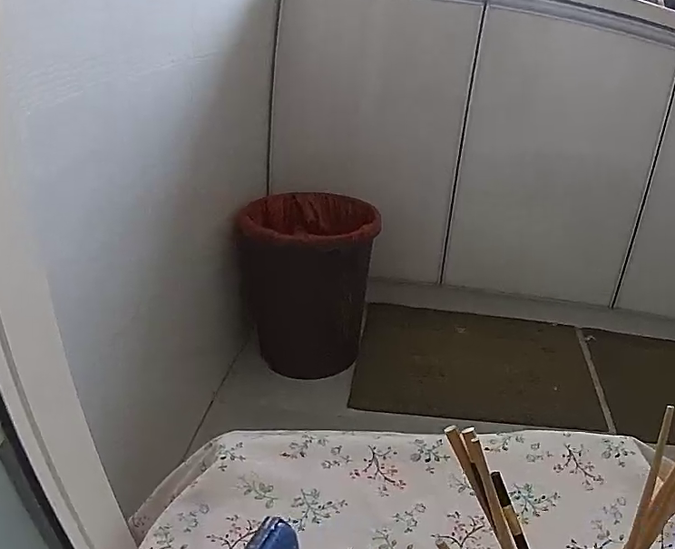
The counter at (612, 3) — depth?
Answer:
I'd estimate 89.1 cm.
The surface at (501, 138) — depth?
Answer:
I'd estimate 107.0 cm.
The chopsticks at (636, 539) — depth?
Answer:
I'd estimate 28.3 cm.
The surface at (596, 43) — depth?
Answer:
I'd estimate 94.1 cm.
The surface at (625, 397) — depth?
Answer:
I'd estimate 101.7 cm.
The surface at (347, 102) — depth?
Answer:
I'd estimate 110.1 cm.
